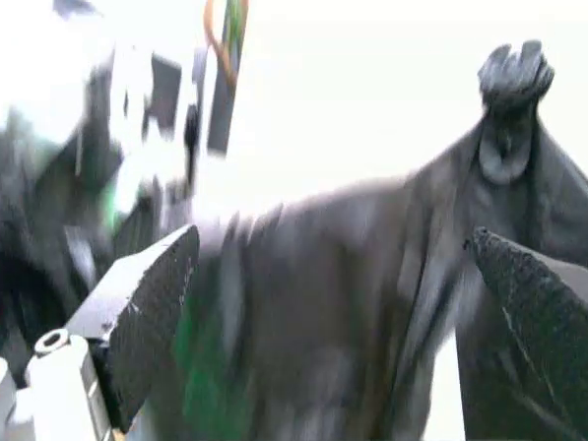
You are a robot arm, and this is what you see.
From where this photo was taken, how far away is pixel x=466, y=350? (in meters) It's 0.378 m away.
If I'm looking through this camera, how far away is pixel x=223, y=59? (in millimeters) Estimated at 1257 mm.
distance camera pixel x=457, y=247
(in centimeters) I'd say 39.0 cm.
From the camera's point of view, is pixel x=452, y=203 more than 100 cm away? Nope.
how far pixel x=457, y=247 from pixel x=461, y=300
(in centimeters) Roughly 4.9 cm.
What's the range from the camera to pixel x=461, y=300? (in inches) 15.1 in or so.
